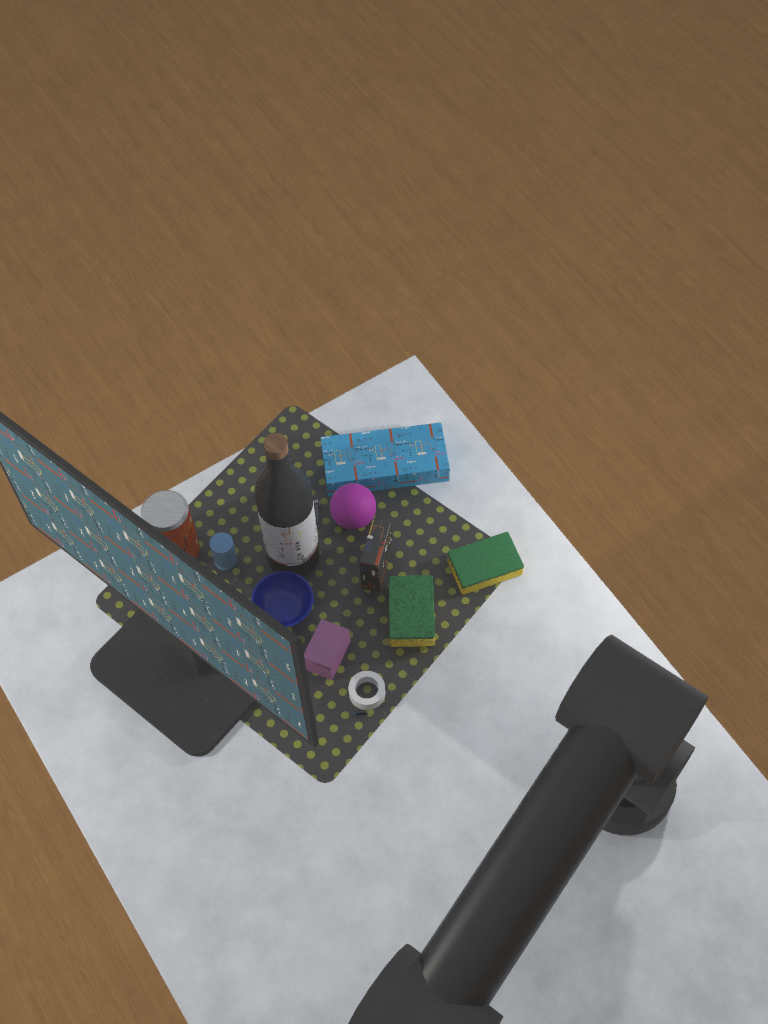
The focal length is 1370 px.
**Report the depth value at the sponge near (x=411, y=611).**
1.89 m

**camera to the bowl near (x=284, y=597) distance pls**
1.93 m

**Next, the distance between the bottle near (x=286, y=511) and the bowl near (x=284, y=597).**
0.19 m

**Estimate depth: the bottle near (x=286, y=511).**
1.79 m

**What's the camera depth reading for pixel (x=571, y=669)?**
1.88 m

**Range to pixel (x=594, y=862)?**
1.74 m

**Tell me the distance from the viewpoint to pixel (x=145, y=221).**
3.50 m

